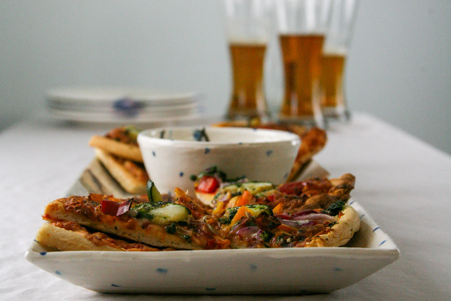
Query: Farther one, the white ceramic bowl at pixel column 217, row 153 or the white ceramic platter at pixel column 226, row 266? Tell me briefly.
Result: The white ceramic bowl sits farther back.
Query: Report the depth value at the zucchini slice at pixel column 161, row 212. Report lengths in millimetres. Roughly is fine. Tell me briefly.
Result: Looks like 417 mm.
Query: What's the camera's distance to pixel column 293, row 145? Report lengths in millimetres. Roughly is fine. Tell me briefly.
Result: It's roughly 588 mm from the lens.
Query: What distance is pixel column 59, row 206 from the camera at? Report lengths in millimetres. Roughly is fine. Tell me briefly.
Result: Somewhere near 416 mm.
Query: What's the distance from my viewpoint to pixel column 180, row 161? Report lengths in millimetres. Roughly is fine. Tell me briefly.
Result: It's about 568 mm away.
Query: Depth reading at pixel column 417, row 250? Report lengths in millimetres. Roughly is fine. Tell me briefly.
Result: About 504 mm from the camera.
